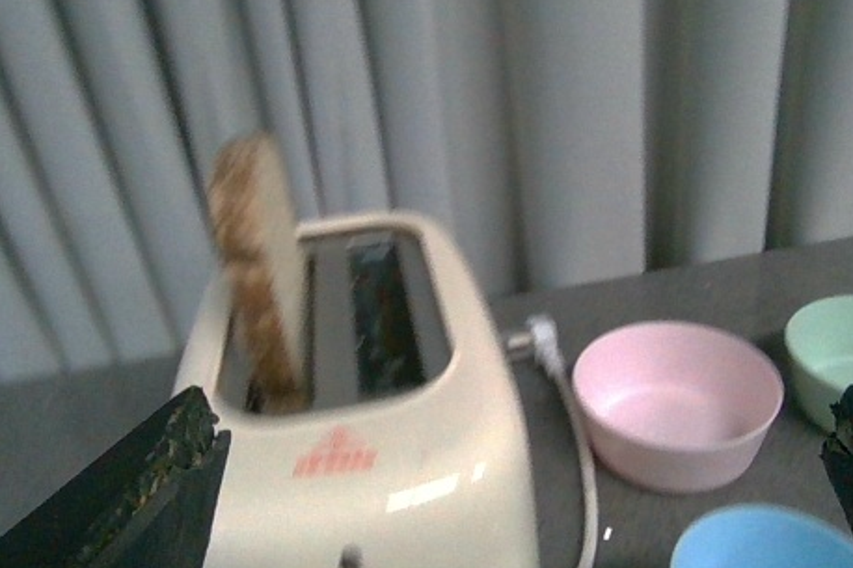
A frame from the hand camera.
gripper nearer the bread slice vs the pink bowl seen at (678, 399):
The bread slice
